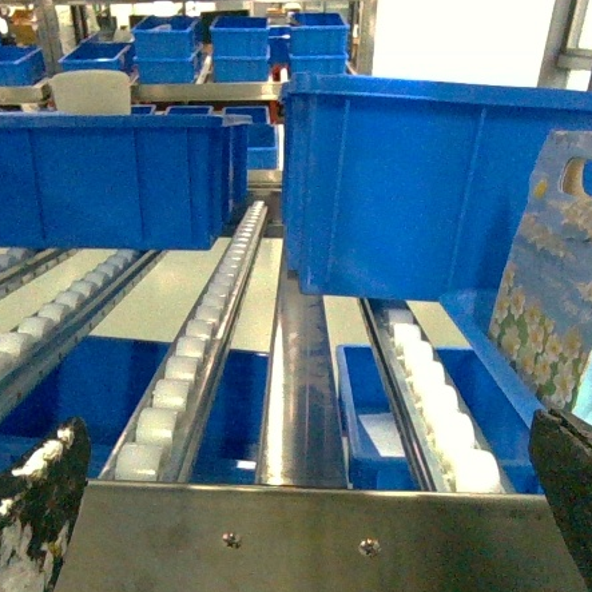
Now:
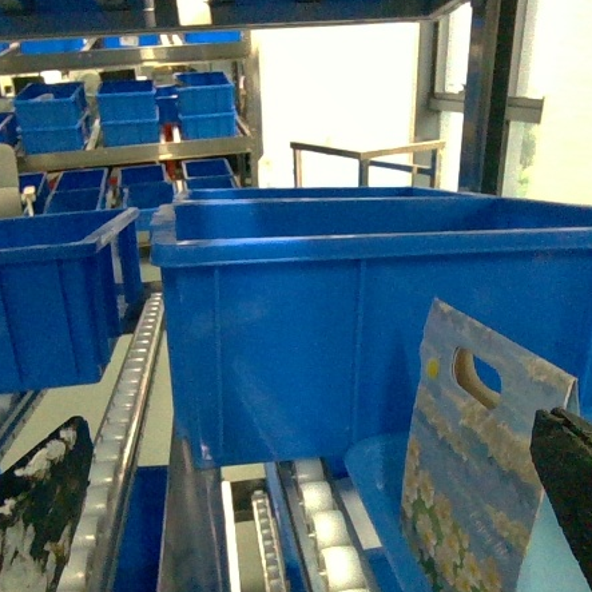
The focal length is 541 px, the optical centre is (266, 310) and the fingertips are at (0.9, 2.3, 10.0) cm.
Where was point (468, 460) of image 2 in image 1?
[564, 255]
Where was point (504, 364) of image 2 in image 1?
out of view
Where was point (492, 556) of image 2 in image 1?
[576, 324]
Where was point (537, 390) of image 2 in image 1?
out of view
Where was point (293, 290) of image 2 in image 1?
[412, 132]
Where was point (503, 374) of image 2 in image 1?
out of view
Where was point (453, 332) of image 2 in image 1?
[566, 148]
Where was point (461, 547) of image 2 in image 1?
[546, 334]
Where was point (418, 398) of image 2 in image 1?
[521, 226]
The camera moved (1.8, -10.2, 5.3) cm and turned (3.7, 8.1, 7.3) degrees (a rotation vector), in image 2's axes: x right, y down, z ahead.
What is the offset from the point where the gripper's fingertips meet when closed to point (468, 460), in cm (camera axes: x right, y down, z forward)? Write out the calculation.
Match in image 1: (564, 255)
Lens distortion: small
With the camera's turn undone = (564, 255) rotated by (-3.7, -8.1, -7.3) degrees = (463, 262)
Disparity in y = 262 - 460 = -198 px
Pixels from centre = 262 - 310 = -48 px
Depth = (focal length · move down - pixels from centre · move ahead) / disparity = (541 · (-10.2) - (-48) · 5.3) / (-198) = (-5518.2 - (-254.4)) / (-198) = -5263.8 / (-198) = 26.6 cm
Right of the camera = (x - centre x) · depth / focal length = (468 - 266) · 26.6 / 541 = 9.9 cm
Down from the camera = (y - centre y) · depth / focal length = (460 - 310) · 26.6 / 541 = 7.4 cm
Offset = (right, down, depth) - fingertips = (9.9, 7.4, 26.6) - (0.9, 2.3, 10.0) = (9.0, 5.1, 16.6) cm
Between the fingers? no
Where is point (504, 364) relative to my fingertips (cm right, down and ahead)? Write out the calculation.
Match in image 1: out of view, so can't triangulate
Depth ≈ 23.5 cm
Right of the camera = (x - centre x) · depth / focal length = (504 - 266) · 23.5 / 541 = 10.3 cm
Down from the camera = (y - centre y) · depth / focal length = (364 - 310) · 23.5 / 541 = 2.3 cm
Offset = (right, down, depth) - fingertips = (10.3, 2.3, 23.5) - (0.9, 2.3, 10.0) = (9.4, 0.0, 13.5) cm
Between the fingers? no
